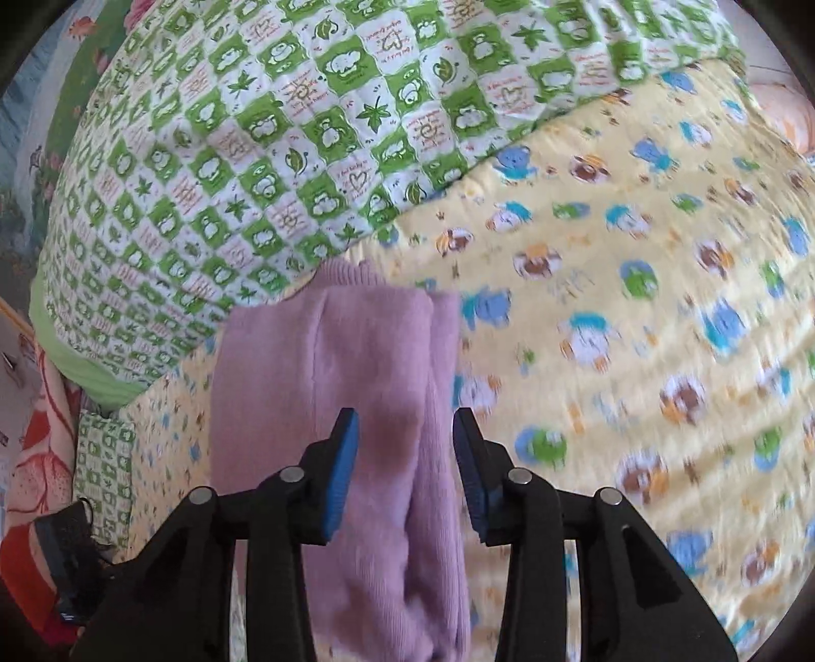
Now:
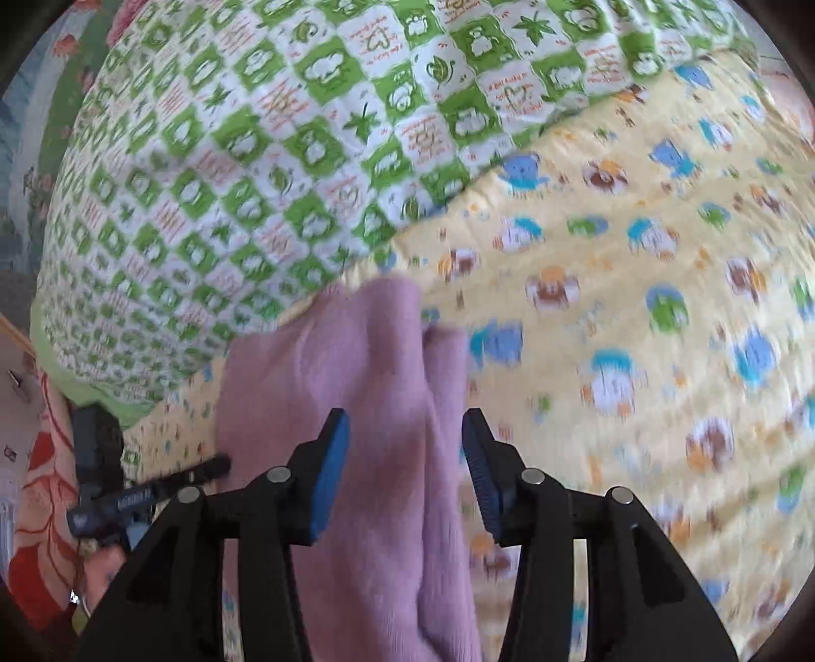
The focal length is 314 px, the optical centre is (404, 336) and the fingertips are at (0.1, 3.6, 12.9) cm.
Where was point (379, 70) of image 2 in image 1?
[392, 68]
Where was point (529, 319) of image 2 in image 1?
[516, 286]
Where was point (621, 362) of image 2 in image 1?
[597, 323]
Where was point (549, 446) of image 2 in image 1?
[534, 395]
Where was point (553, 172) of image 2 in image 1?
[542, 164]
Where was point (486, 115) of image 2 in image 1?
[484, 112]
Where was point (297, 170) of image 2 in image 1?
[312, 153]
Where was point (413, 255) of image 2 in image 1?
[413, 233]
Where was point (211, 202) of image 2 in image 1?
[229, 179]
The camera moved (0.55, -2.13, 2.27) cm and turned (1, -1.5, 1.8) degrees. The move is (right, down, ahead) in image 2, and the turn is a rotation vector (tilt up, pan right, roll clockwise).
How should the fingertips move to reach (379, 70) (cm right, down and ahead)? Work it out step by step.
In image 1: (392, 68)
Lens distortion: too large to triangulate
Estimated depth ~ 15.1 cm
Right of the camera ~ -1.7 cm
Down from the camera ~ -17.6 cm
Offset = (right, down, depth) - fingertips = (-1.7, -17.6, 15.1) - (0.1, 3.6, 12.9) = (-1.8, -21.2, 2.2) cm
Between the fingers? no
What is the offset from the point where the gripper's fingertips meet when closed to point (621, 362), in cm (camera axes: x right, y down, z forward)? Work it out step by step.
In image 1: (597, 323)
Lens distortion: too large to triangulate
Estimated depth ~ 12.8 cm
Right of the camera ~ 10.8 cm
Down from the camera ~ 1.3 cm
Offset = (right, down, depth) - fingertips = (10.8, 1.3, 12.8) - (0.1, 3.6, 12.9) = (10.7, -2.3, -0.1) cm
Between the fingers? no
